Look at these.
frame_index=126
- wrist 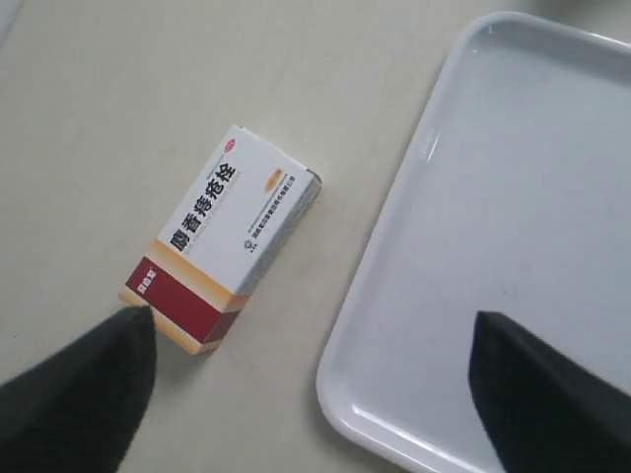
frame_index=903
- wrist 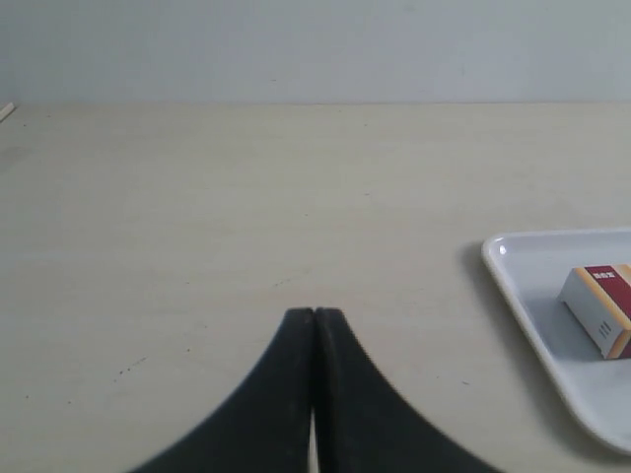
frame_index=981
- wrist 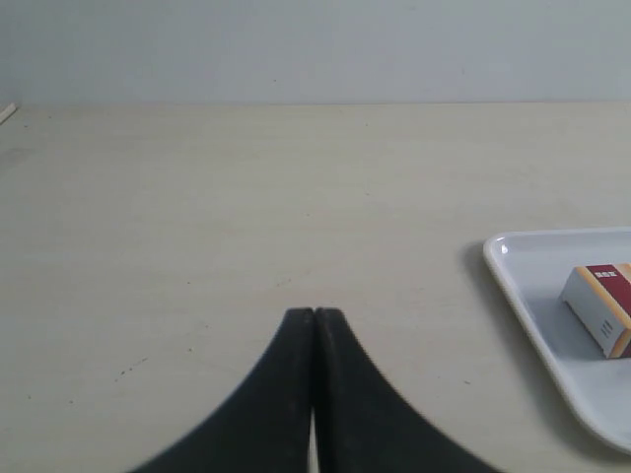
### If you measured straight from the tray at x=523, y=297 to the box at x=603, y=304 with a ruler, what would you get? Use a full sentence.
The actual distance between the tray at x=523, y=297 and the box at x=603, y=304 is close to 61 mm.

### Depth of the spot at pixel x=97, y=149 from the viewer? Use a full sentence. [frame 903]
Looking through the camera, the spot at pixel x=97, y=149 is about 555 mm away.

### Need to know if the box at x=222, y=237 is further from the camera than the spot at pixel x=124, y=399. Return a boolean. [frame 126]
True

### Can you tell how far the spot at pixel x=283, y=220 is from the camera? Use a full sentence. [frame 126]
Looking through the camera, the spot at pixel x=283, y=220 is about 272 mm away.

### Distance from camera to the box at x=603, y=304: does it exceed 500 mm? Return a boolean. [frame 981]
False

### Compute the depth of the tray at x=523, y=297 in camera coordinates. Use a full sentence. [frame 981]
The z-distance from the camera to the tray at x=523, y=297 is 368 mm.

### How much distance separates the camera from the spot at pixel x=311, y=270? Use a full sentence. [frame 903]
The range from the camera to the spot at pixel x=311, y=270 is 390 mm.

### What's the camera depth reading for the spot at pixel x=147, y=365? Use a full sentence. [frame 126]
The camera's distance to the spot at pixel x=147, y=365 comes out to 114 mm.

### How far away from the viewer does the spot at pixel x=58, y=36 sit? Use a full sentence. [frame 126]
The z-distance from the camera to the spot at pixel x=58, y=36 is 357 mm.

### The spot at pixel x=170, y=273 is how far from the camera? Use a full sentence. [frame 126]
The camera's distance to the spot at pixel x=170, y=273 comes out to 279 mm.

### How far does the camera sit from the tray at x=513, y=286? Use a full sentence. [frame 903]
The tray at x=513, y=286 has a depth from the camera of 377 mm.

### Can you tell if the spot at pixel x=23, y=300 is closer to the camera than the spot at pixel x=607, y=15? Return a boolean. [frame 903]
True

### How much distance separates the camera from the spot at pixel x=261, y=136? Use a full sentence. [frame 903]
The spot at pixel x=261, y=136 has a depth from the camera of 588 mm.

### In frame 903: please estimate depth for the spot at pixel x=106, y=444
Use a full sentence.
The scene depth at the spot at pixel x=106, y=444 is 272 mm.

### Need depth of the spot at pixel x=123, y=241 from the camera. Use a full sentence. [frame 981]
Seen from the camera, the spot at pixel x=123, y=241 lies at a depth of 419 mm.

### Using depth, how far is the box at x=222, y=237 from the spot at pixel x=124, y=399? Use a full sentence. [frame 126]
The box at x=222, y=237 and the spot at pixel x=124, y=399 sit about 176 mm from each other.

